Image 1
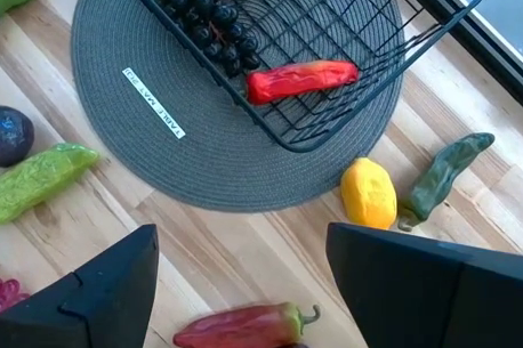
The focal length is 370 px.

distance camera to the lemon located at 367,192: 35.4 centimetres.
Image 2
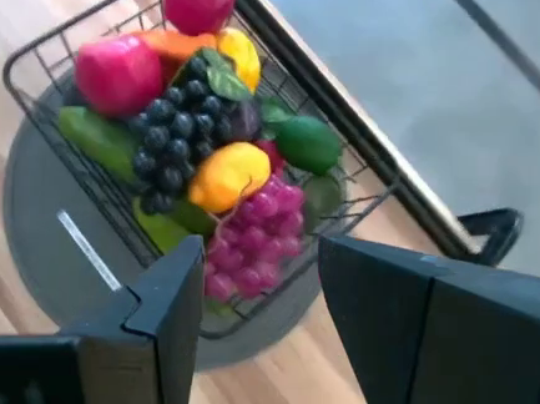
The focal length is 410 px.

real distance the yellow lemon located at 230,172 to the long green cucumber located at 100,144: 11.0 centimetres.
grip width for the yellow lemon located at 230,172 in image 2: 4.1 centimetres.
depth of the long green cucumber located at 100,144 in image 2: 32.9 centimetres.
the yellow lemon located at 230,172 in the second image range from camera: 30.9 centimetres.
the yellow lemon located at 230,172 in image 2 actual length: 7.2 centimetres.
